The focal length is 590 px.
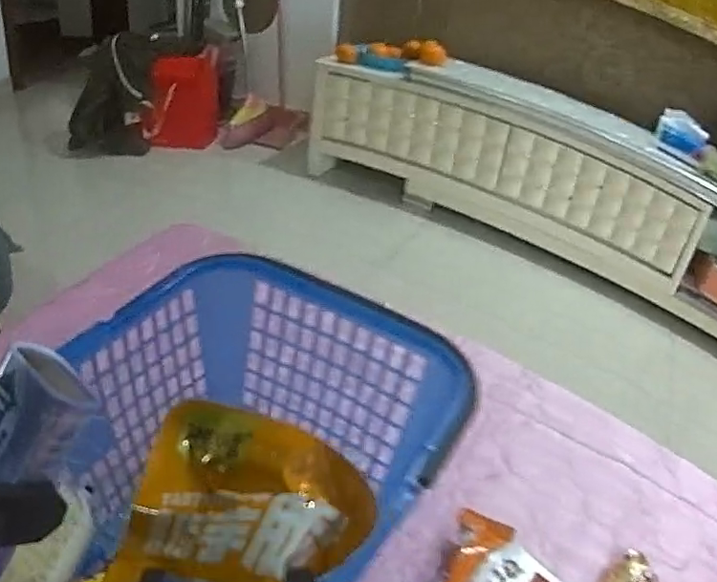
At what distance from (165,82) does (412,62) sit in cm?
72.8

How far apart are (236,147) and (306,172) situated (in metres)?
0.278

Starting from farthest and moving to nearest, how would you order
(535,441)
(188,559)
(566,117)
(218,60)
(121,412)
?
(218,60), (566,117), (535,441), (121,412), (188,559)

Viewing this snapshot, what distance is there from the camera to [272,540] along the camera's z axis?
0.120 meters

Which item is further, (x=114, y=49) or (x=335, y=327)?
(x=114, y=49)

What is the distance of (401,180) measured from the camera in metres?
1.758

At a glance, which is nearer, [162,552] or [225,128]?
[162,552]

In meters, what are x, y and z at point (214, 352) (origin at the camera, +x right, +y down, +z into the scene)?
(-0.084, 0.035, 0.336)

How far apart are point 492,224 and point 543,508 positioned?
124.6 cm

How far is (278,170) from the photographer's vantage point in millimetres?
1713

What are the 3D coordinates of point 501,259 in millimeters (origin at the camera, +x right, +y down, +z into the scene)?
(365, -91, 1474)

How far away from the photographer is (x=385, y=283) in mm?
1300

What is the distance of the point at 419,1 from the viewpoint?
167.0 centimetres

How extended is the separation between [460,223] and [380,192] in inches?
9.51

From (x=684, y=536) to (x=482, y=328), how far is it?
87.4 centimetres

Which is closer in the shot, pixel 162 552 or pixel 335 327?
pixel 162 552

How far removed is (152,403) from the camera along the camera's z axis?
30.5 cm

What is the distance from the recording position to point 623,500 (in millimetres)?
379

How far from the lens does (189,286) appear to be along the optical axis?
0.309 m

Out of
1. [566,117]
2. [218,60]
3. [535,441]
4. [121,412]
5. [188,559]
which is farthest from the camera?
[218,60]

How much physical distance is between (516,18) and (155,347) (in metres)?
1.635

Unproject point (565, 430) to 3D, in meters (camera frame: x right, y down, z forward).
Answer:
(0.162, 0.097, 0.425)

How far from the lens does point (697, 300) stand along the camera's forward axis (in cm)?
137.3
